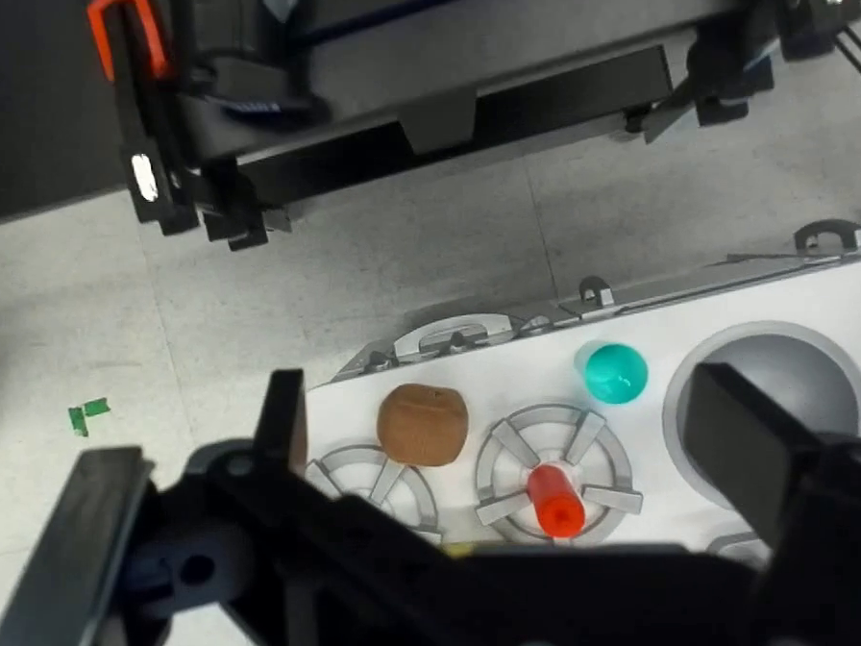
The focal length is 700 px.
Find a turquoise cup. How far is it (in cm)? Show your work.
Position in the image: (615, 369)
Endpoints: (581, 373), (648, 373)
Span in pixels = 648 - 581 = 67 px
Actual span ≈ 5.0 cm
Distance = focal length · actual span / span in pixels = 700 · 5.0 / 67 = 52.2 cm
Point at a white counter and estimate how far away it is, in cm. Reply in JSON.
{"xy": [519, 383], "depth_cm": 62.2}
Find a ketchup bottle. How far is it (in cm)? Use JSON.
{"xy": [553, 503], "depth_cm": 52.9}
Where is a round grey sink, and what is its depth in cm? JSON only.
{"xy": [786, 367], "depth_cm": 60.3}
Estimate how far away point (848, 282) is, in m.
0.589
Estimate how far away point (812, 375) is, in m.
0.599
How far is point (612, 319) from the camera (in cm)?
61.2
